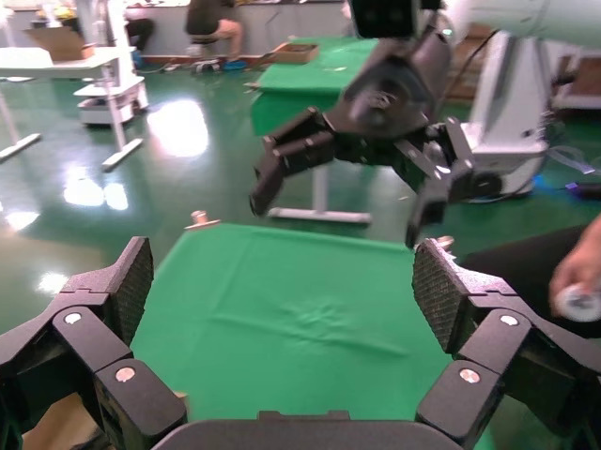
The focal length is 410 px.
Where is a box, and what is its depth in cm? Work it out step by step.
Pixel: (59, 39)
Edge pixels: (59, 27), (59, 61)
Size in the image = 61 - 27 = 34 px
Actual size ~ 22.2 cm
Distance from the camera = focal length * actual size / size in the image = 410 * 22.2 / 34 = 267.7 cm
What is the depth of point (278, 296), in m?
0.777
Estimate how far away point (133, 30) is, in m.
5.193
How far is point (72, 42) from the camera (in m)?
2.820
